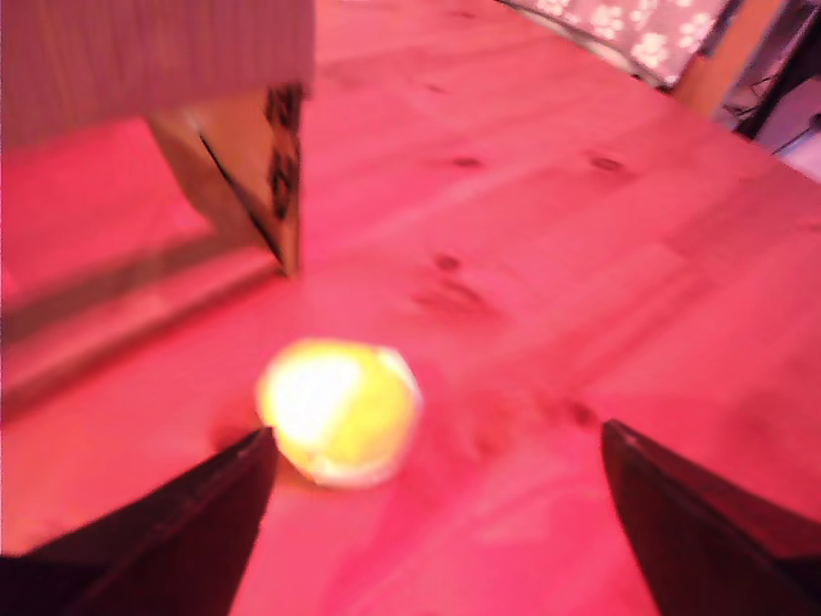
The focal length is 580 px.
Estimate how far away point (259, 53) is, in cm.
21.1
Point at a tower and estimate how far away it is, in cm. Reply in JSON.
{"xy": [141, 64], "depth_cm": 18.3}
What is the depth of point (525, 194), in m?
0.394
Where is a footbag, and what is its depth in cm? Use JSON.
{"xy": [340, 411], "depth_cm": 21.5}
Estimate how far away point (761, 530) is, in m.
0.081
